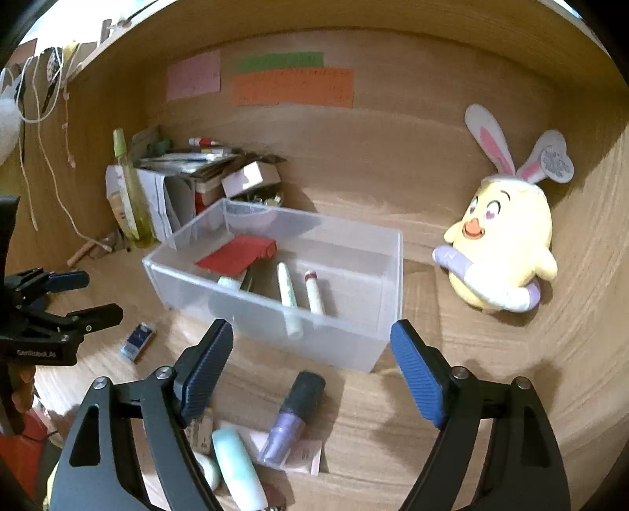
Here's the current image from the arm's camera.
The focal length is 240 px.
depth check: the purple bottle at 293,417 vs the orange note at 293,87, which is farther -> the orange note
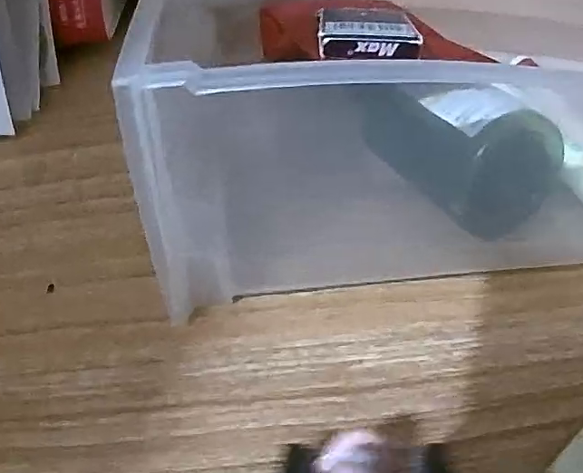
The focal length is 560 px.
depth check: point 419,260 vs the dark bottle at 476,152, which is farther -> point 419,260
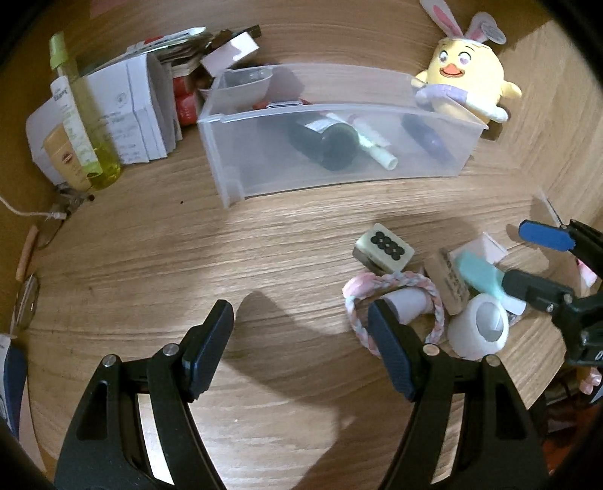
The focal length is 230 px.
depth check: the dark bottle at 332,145 vs point 133,330, which is farther -> the dark bottle at 332,145
